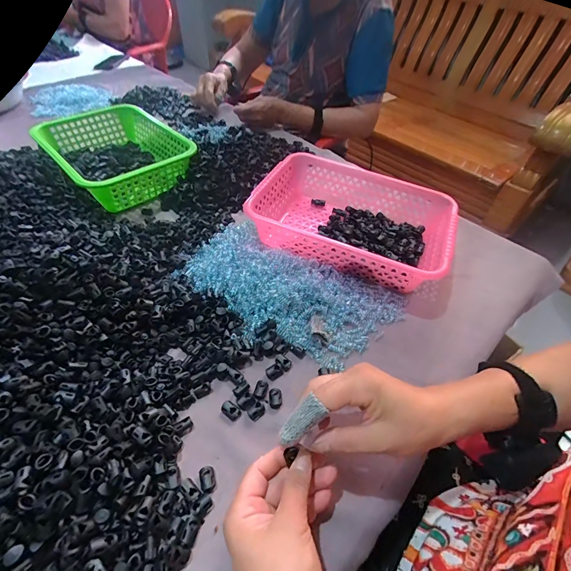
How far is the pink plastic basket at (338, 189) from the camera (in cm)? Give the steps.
Endpoints: (253, 189), (453, 255)
True size ≈ 35.1 cm
Size in pixels = √((453 − 253)² + (255 − 189)²) = 211 px
Focal length ≈ 320 px
Distance = focal length × true size ÷ size in pixels = 320 × 35.1 ÷ 211 = 53.2 cm
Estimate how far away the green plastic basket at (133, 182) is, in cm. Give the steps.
Endpoints: (30, 130), (197, 150)
True size ≈ 34.1 cm
Size in pixels = √((197 − 30)² + (150 − 130)²) = 168 px
Distance = focal length × true size ÷ size in pixels = 320 × 34.1 ÷ 168 = 65.0 cm
